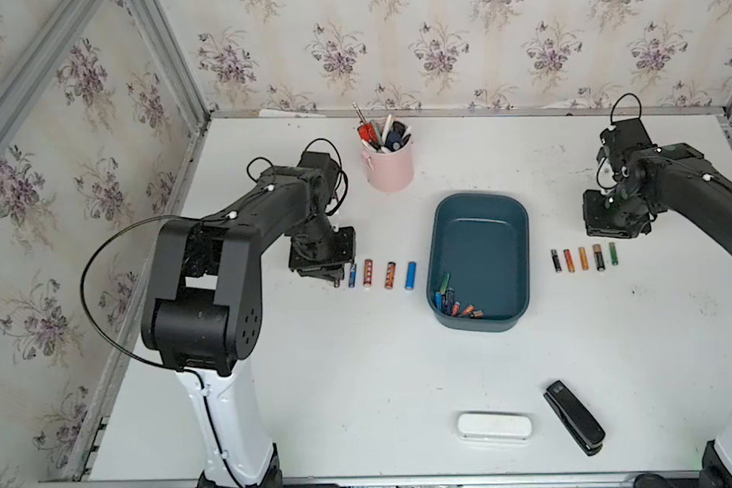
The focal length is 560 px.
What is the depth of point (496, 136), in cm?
124.8
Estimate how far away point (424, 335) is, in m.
0.913
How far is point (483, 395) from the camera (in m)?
0.853
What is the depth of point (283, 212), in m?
0.661
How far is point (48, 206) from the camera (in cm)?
81.1
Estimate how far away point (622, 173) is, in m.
0.745
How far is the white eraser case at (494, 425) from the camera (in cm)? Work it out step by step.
Physical size ≈ 10.7 cm
Edges: (457, 425), (532, 425)
Size in pixels = 532 − 457 = 75 px
Depth = focal length × physical size ÷ size in pixels = 560 × 10.7 ÷ 75 = 79.9 cm
